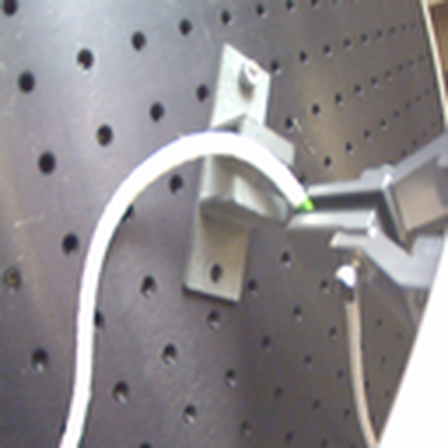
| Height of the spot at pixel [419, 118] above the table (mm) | 0 |
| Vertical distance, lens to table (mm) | 140 |
